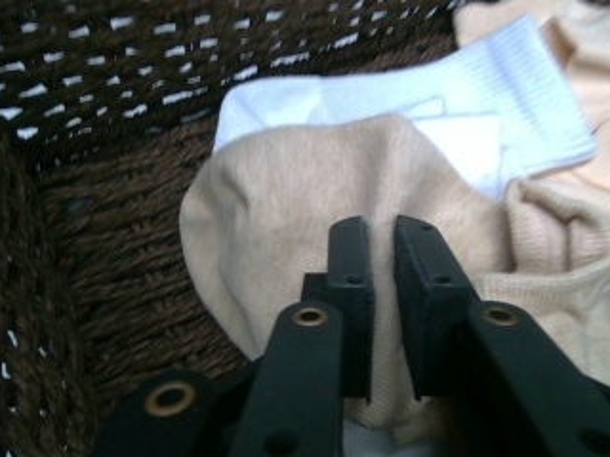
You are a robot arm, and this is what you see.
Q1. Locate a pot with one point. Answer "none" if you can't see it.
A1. none

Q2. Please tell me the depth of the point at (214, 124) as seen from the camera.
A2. 18.6 cm.

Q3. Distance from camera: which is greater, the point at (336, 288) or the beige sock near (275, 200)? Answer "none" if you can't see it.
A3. The beige sock near (275, 200).

